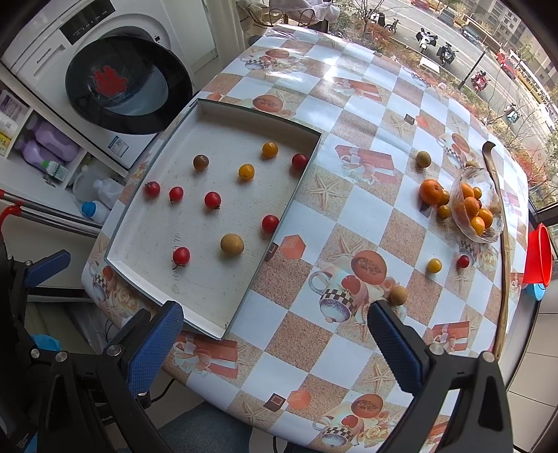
<question>what is distance of the tan round fruit at 231,243 to the camera
Use m. A rough figure will do. Not visible? Then just say not visible.</question>
<answer>0.25</answer>
<question>Give a pixel on the cloth, and its distance along the optical axis in m. Not visible? Then just say not visible.</question>
<answer>402,237, 0.27 meters</answer>
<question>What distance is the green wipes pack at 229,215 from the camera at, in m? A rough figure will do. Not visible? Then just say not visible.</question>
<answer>not visible</answer>
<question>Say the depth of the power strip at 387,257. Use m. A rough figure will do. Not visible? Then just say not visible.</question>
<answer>not visible</answer>
